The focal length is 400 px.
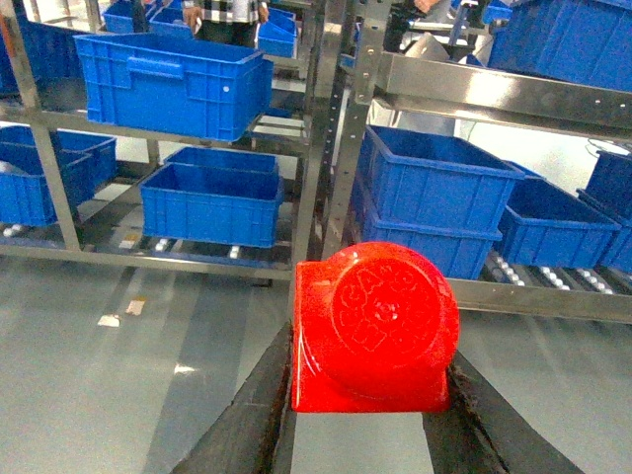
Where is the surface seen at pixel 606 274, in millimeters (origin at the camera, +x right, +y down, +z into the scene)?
(997, 97, 1365)

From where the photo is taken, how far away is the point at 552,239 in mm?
1279

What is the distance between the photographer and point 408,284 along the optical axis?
0.236 feet

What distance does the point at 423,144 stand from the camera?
140.4 centimetres

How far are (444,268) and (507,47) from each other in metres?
0.642

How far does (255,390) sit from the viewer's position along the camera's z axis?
0.074 m

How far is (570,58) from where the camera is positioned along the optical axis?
0.909 metres

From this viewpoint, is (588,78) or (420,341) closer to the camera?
(420,341)

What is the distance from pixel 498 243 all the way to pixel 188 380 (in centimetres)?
110.7

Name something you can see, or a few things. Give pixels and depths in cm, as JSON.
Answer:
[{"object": "red block", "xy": [375, 331], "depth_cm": 6.8}]

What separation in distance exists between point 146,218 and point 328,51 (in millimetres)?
761

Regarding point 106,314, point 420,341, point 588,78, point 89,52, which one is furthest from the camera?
point 106,314

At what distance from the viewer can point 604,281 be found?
1.318m

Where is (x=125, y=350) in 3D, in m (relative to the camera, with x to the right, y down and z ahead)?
(-0.606, 0.324, 1.233)

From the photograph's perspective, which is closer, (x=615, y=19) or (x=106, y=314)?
(x=615, y=19)

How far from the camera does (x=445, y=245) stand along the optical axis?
1.074m

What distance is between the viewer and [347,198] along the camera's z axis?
109.4cm

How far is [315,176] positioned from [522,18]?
27.96 inches
